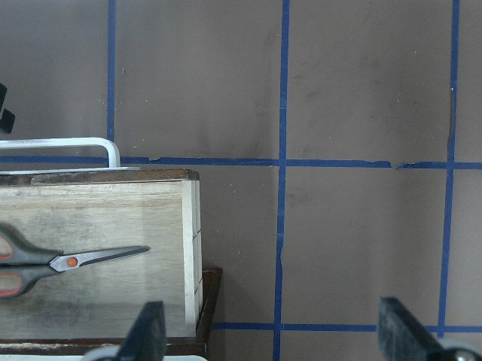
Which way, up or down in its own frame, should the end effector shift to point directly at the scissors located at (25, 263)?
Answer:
You'd move down.
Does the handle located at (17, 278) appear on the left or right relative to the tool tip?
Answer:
I'd say left.
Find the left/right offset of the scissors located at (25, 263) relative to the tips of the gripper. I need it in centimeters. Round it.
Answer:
Roughly 25 centimeters left.
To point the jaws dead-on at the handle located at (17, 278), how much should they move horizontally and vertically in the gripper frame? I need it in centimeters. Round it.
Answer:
You'd move 25 centimeters left and 7 centimeters down.
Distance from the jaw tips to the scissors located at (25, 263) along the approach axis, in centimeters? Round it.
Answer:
21 centimeters forward.
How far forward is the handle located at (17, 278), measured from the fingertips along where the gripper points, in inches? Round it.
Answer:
Approximately 8 inches.
